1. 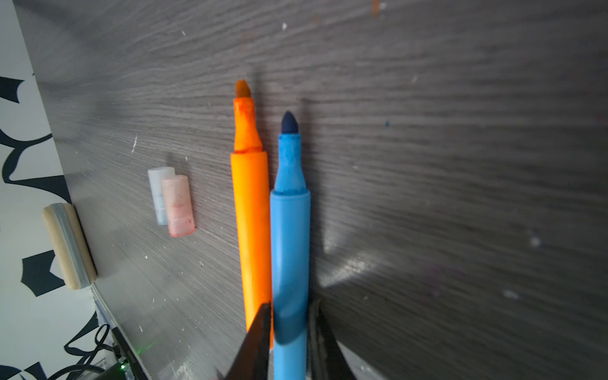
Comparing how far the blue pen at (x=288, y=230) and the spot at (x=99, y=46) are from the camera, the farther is the spot at (x=99, y=46).
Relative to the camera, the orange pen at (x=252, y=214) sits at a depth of 0.09 meters.
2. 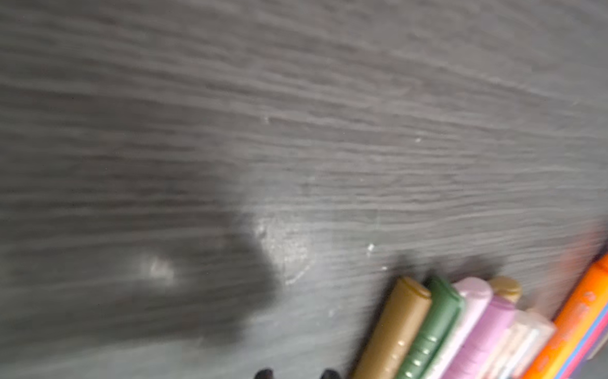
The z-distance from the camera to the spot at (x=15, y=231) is 0.06 meters.
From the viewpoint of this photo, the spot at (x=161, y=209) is 0.07 meters away.
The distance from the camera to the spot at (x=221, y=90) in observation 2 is 0.07 meters.
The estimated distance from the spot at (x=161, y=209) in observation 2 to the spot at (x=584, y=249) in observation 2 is 0.23 meters.
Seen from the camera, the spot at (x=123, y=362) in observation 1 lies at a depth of 0.40 meters.
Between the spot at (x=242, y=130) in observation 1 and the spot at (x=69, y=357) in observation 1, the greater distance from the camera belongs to the spot at (x=69, y=357) in observation 1.
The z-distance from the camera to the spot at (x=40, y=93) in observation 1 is 0.41 meters.
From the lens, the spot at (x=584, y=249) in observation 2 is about 0.20 meters away.
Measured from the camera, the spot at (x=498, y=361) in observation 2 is 0.18 meters away.
